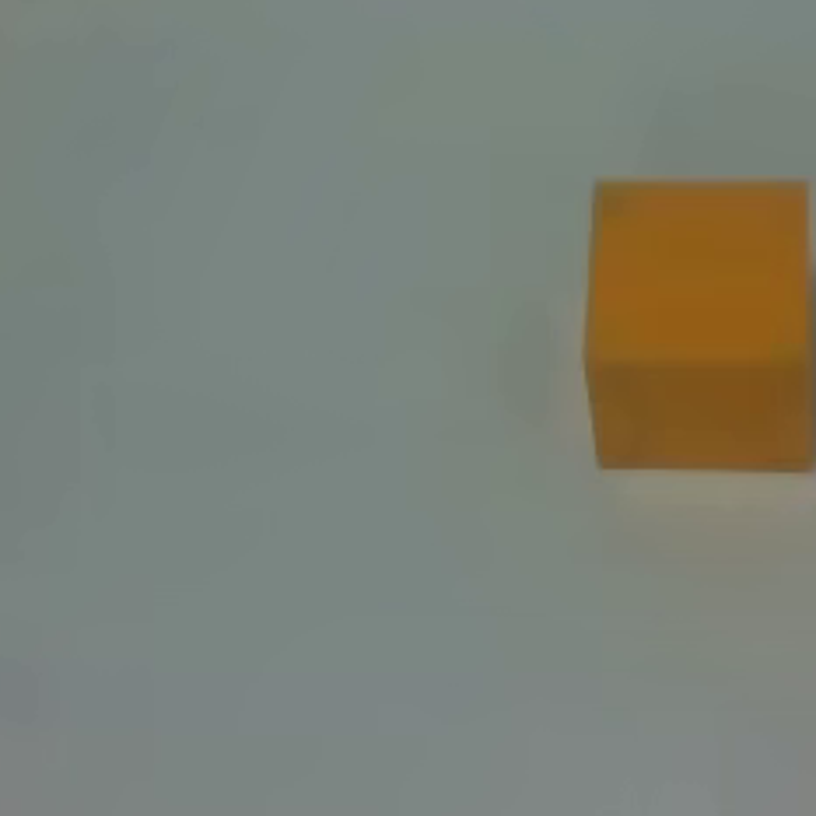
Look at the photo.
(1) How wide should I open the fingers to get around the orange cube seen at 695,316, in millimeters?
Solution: That'd be about 40 millimetres.
